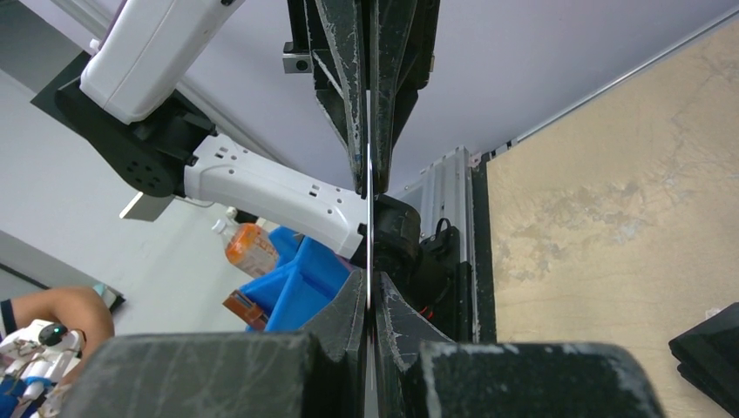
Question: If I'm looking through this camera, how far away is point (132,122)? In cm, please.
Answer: Around 34.9 cm.

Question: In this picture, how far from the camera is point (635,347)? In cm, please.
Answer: It's about 29.7 cm away.

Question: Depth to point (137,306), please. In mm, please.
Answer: That's 2179 mm.

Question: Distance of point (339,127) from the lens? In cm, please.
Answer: Around 17.5 cm.

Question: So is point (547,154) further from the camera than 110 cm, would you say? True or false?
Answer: False

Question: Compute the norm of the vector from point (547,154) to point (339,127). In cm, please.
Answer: 42.5 cm

